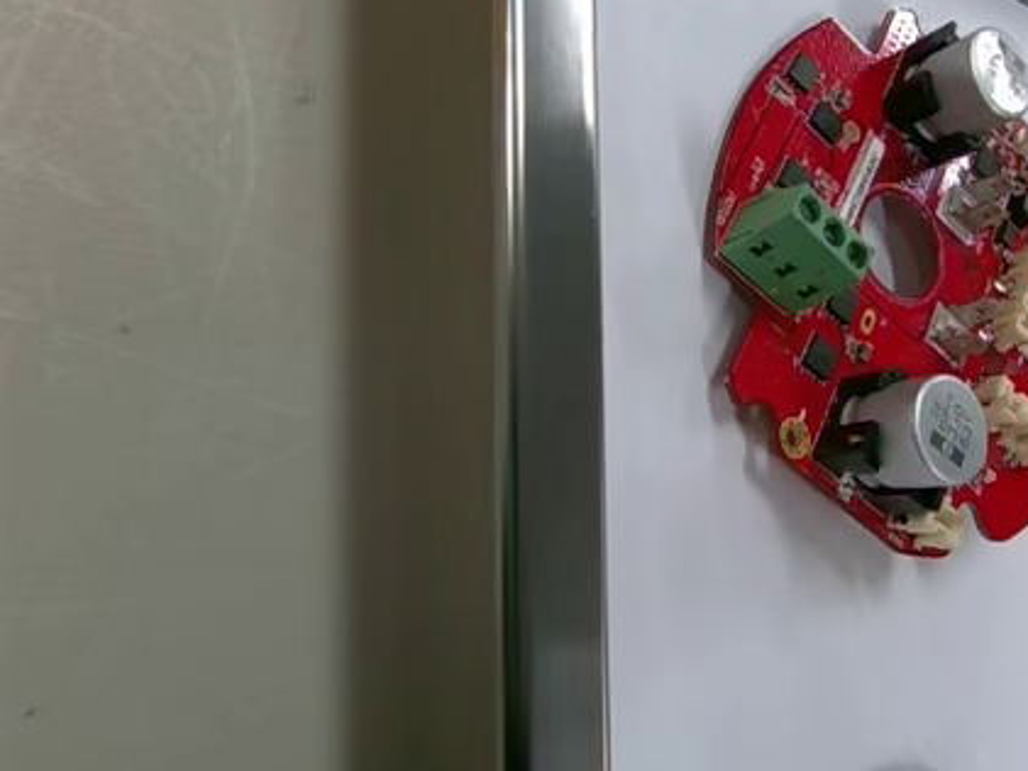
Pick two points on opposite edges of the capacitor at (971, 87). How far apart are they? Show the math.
Real span ≈ 2.3 cm
Edge pixels: (904, 128), (1021, 58)
Span in the image = √((1021 − 904)² + (128 − 58)²) = 136 px
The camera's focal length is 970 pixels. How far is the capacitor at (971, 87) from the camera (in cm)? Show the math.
Distance = focal length × real span ÷ span in the image = 970 × 2.3 ÷ 136 = 16.4 cm
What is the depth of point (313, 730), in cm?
10.2
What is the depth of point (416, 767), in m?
0.11
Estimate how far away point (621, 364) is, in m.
0.14
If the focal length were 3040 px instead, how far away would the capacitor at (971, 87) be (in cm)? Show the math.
Distance = focal length × real span ÷ span in the image = 3040 × 2.3 ÷ 136 = 51.4 cm
